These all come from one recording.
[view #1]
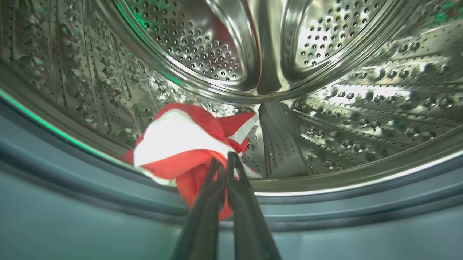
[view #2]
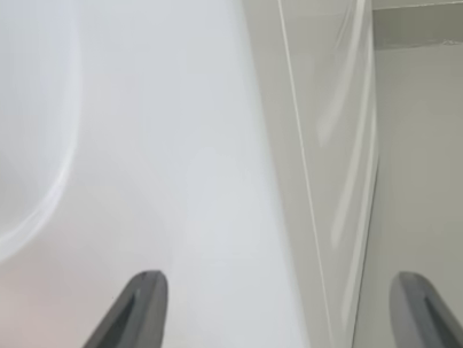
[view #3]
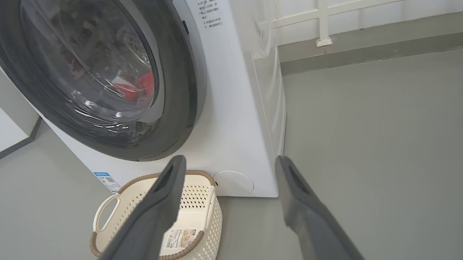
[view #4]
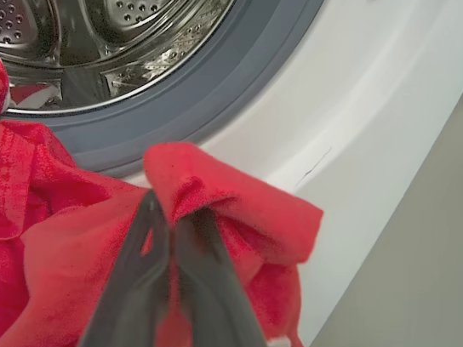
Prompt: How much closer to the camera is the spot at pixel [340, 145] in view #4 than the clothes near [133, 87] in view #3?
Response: 258 mm

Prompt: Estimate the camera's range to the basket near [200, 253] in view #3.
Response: 430 mm

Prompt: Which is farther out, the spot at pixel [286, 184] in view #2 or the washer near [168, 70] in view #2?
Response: The spot at pixel [286, 184] in view #2

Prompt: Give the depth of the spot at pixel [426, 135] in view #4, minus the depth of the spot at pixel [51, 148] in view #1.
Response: 220 mm

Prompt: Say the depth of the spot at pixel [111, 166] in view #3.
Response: 658 mm

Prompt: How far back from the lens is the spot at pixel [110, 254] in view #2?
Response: 328 mm

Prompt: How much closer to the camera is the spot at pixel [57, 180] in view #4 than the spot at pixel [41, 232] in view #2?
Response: 118 mm

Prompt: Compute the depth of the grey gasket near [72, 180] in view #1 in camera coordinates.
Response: 111 mm

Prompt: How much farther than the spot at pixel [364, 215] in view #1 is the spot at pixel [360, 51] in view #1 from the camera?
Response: 156 mm

